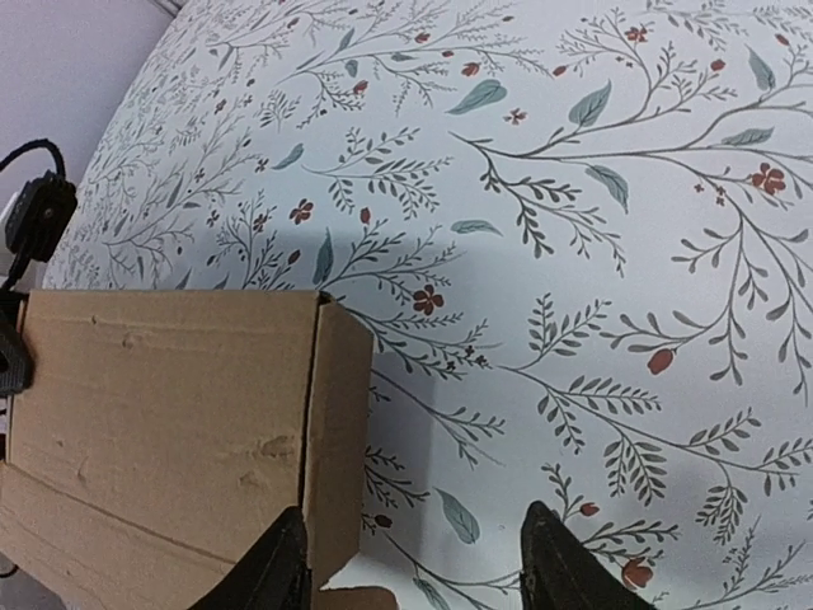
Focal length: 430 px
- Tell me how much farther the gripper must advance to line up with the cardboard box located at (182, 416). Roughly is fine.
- 4 cm.
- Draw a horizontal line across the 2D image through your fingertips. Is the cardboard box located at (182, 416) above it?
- Yes.
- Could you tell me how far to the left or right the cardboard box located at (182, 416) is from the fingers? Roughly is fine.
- Left by 8 cm.
